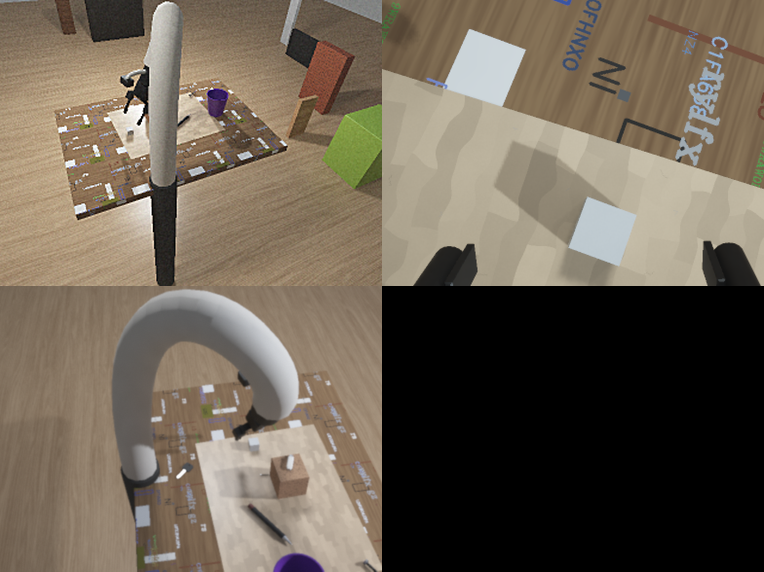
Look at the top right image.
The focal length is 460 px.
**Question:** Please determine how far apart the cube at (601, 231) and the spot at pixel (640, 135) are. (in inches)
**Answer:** About 2.2 in.

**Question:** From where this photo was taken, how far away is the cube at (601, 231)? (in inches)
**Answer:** Approximately 7.6 in.

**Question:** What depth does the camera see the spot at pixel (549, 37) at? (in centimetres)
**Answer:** About 23.2 cm.

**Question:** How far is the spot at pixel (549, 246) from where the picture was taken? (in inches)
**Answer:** 8.4 in, roughly.

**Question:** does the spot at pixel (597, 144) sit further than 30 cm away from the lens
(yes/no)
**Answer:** no

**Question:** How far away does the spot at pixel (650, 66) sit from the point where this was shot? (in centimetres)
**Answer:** The spot at pixel (650, 66) sits about 23.1 cm away.

